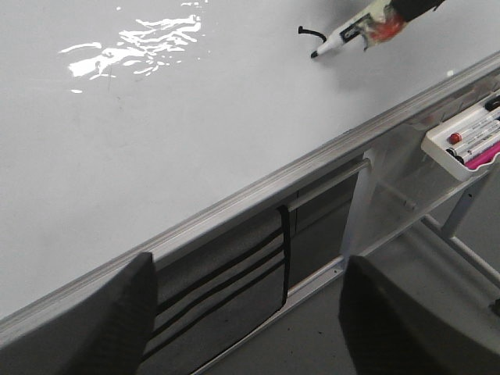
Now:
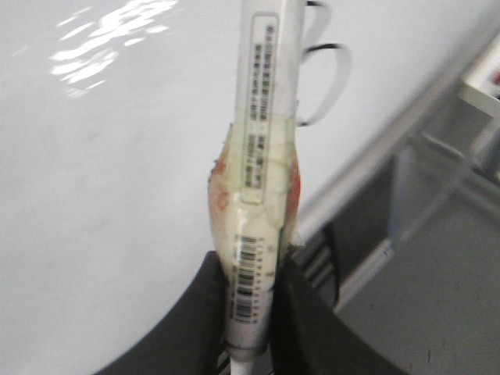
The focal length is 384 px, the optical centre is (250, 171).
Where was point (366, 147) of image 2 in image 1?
[325, 144]
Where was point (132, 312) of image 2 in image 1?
[130, 216]
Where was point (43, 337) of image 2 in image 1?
[64, 214]
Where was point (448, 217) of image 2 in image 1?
[403, 267]
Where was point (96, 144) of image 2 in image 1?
[136, 86]
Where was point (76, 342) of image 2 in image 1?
[85, 226]
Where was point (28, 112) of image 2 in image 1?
[98, 53]
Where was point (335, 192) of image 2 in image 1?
[296, 171]
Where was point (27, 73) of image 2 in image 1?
[104, 27]
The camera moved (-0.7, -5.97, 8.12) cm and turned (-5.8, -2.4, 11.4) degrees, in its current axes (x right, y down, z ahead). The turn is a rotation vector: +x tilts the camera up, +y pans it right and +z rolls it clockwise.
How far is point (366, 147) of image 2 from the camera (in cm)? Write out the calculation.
Same point in image 1: (325, 144)
Lens distortion: small
With the camera's turn undone = (325, 144) rotated by (5.8, 2.4, -11.4) degrees = (332, 88)
Disparity in y = 88 − 147 = -59 px
Pixels from centre = 88 − 171 = -83 px
Depth = (focal length × move down − pixels from centre × move ahead) / disparity = (384 × (-5.97) − (-83) × 8.12) / (-59) = (-2292.48 − (-673.96)) / (-59) = -1618.52 / (-59) = 27.4 cm
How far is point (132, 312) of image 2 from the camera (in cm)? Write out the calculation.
Same point in image 1: (130, 216)
Lens distortion: small
With the camera's turn undone = (130, 216) rotated by (5.8, 2.4, -11.4) degrees = (156, 198)
Disparity in y = 198 − 312 = -114 px
Pixels from centre = 198 − 171 = 27 px
Depth = (focal length × move down − pixels from centre × move ahead) / disparity = (384 × (-5.97) − 27 × 8.12) / (-114) = (-2292.48 − 219.24) / (-114) = -2511.72 / (-114) = 22.0 cm
